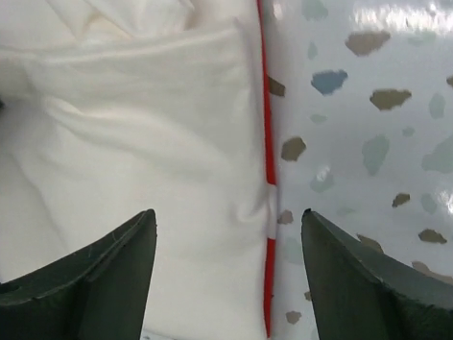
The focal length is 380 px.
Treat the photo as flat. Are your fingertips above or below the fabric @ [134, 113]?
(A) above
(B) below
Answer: (B) below
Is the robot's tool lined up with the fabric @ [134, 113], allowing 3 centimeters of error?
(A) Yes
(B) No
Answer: (B) No
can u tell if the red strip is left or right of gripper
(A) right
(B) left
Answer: (A) right
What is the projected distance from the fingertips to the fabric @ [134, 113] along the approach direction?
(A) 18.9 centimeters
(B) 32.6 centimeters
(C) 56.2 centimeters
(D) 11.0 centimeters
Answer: (D) 11.0 centimeters
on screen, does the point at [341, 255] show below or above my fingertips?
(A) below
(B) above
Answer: (A) below
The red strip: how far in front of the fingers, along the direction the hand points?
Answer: 2.4 centimeters.
